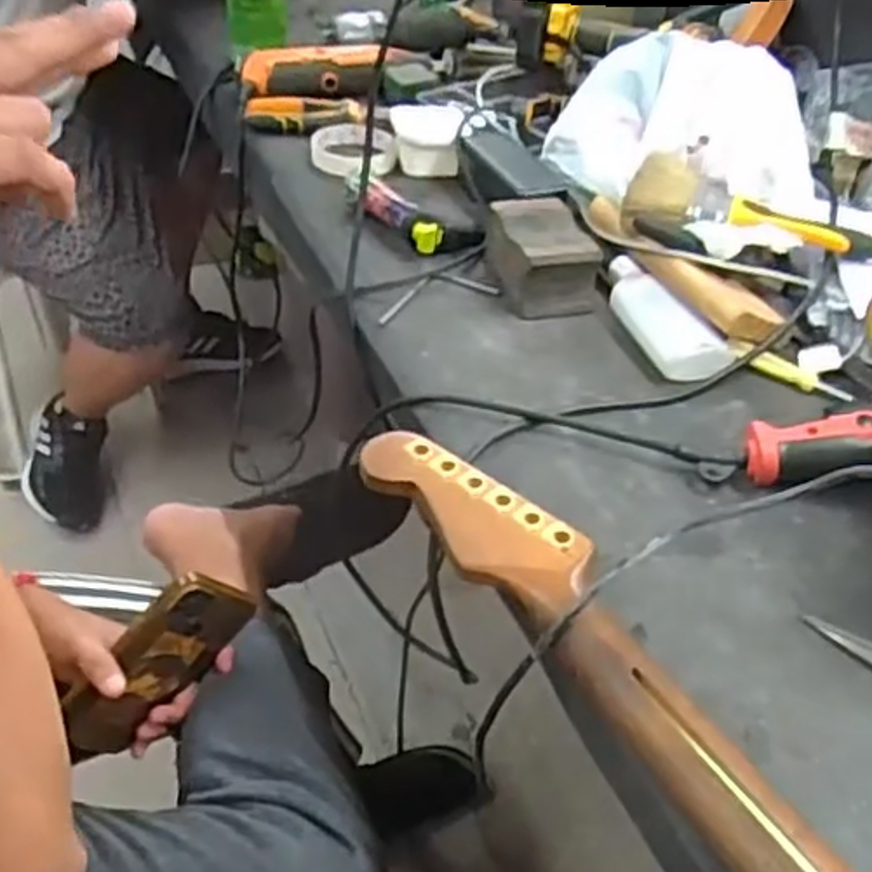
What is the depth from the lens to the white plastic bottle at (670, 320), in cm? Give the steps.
Edges: (609, 262), (728, 365)
Physical size across the line of sight ≈ 12.8 cm
Apparent size = √((728 - 609)² + (365 - 262)²) = 157 px
Focal length ≈ 990 px
Depth = focal length × physical size / apparent size = 990 × 12.8 / 157 = 80.7 cm
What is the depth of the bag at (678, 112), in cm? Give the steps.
Edges: (542, 144), (810, 166)
Physical size across the line of sight ≈ 24.3 cm
Apparent size = √((810 - 542)² + (166 - 144)²) = 269 px
Depth = focal length × physical size / apparent size = 990 × 24.3 / 269 = 89.4 cm
